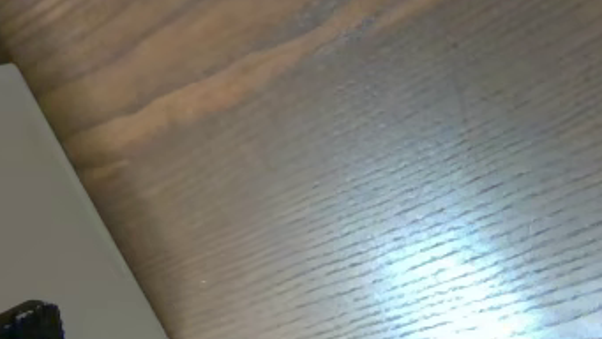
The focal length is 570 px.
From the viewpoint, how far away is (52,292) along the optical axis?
26.1 cm

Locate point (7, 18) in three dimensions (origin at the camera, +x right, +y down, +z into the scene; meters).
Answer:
(-0.145, -0.075, 0.286)

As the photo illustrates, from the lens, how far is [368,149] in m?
0.250

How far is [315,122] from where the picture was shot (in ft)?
0.832

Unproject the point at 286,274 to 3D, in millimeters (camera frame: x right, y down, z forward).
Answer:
(-7, 51, 286)

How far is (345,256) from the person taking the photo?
0.272 m

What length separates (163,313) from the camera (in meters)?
0.320

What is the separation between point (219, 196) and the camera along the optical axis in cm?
28.2

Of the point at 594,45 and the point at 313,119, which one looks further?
the point at 313,119

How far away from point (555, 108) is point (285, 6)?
118mm

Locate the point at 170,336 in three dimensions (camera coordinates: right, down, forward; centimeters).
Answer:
(-7.2, 9.2, 32.4)

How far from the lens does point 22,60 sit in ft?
0.958

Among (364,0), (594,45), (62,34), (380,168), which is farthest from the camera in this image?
(62,34)

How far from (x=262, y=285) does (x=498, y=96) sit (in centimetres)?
14.8

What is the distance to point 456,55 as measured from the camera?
22.5 centimetres

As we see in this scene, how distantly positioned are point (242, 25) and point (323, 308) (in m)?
0.141

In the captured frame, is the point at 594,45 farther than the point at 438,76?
No

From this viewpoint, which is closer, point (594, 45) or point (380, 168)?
point (594, 45)

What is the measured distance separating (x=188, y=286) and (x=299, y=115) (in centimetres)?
11.6

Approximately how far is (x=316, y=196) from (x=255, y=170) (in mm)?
32

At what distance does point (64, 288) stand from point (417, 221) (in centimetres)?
16.3

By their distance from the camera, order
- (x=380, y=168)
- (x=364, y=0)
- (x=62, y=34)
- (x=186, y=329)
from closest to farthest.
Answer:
(x=364, y=0) → (x=380, y=168) → (x=62, y=34) → (x=186, y=329)

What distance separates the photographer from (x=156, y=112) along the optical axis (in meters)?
0.278
